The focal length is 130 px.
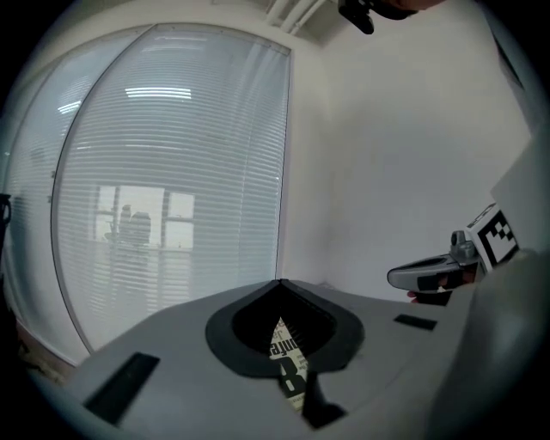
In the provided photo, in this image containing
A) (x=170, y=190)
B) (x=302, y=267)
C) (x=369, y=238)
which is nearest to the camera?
(x=170, y=190)

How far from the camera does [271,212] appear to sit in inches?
20.47

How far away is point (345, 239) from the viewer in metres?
0.557

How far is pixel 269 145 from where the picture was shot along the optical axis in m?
0.501

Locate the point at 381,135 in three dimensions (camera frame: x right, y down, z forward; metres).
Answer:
(0.440, -0.350, 0.396)

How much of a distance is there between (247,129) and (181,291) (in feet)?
2.208

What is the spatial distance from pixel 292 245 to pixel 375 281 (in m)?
0.370

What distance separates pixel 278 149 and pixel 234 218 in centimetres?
34.1

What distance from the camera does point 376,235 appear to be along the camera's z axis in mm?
428

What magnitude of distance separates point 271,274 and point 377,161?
2.120 feet

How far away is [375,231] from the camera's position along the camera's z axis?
436 mm

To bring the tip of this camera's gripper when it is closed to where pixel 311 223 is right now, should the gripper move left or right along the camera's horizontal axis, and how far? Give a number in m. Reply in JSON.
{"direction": "right", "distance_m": 0.152}

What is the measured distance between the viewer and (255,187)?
0.487m

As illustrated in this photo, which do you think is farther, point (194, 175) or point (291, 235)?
point (291, 235)

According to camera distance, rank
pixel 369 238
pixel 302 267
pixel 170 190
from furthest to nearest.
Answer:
pixel 302 267 → pixel 369 238 → pixel 170 190

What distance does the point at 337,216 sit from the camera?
0.610 metres

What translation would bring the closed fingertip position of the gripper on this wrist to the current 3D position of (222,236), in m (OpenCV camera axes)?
(-0.203, 0.011, 0.333)

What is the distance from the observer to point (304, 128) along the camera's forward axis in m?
0.559

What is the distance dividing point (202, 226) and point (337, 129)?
82.9 centimetres

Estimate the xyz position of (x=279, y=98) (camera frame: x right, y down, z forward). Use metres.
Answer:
(0.016, -0.600, 0.507)

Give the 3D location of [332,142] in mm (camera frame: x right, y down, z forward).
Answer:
(315, -435, 640)

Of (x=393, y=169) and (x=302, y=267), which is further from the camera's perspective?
(x=302, y=267)

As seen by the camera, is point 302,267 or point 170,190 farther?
point 302,267

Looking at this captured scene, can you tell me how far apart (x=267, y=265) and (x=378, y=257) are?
0.441 meters

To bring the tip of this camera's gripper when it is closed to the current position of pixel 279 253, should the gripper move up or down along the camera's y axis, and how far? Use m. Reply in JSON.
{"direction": "down", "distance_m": 0.090}

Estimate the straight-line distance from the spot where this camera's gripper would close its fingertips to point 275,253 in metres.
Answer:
0.418

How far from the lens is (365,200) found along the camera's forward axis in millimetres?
479
